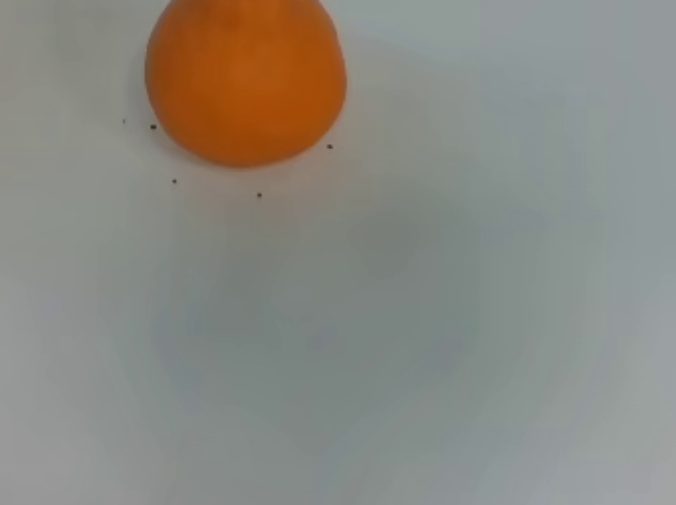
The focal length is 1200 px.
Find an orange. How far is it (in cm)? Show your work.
Position in the image: (244, 60)
Edges: (170, 137), (320, 2)
Span in the image = sqrt((320 - 170)^2 + (137 - 2)^2) = 202 px
True span ≈ 8.2 cm
Distance = focal length * true span / span in the image = 1200 * 8.2 / 202 = 48.7 cm
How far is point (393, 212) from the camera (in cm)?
48.5
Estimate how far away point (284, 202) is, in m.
0.488
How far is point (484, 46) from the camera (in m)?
0.546
